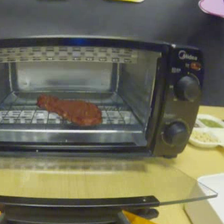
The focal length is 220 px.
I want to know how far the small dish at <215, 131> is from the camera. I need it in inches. 18.2
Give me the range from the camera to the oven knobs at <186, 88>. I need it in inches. 11.1
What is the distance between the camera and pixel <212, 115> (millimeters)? 628
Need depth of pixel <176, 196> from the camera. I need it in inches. 10.3
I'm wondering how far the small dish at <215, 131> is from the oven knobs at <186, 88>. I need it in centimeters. 24.2
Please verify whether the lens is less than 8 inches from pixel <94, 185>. Nope.
